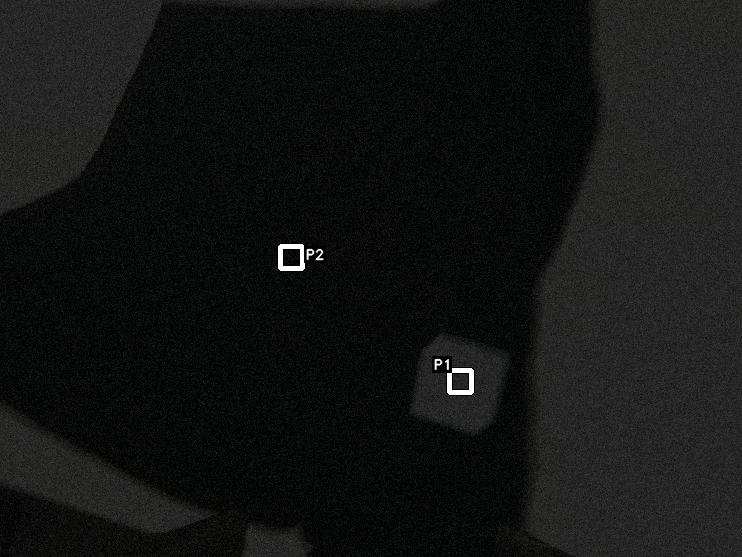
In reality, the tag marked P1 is 6 centimeters wide.
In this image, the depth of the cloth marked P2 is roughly 37 centimeters.
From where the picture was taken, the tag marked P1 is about 32 centimeters away.
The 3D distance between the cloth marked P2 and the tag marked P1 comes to 16 centimeters.
